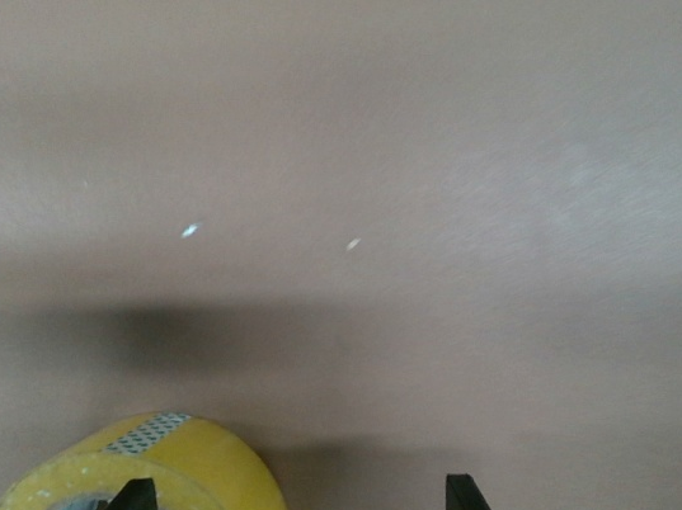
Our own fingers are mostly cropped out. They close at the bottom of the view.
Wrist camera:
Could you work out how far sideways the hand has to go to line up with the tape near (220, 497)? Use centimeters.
2.6 cm left.
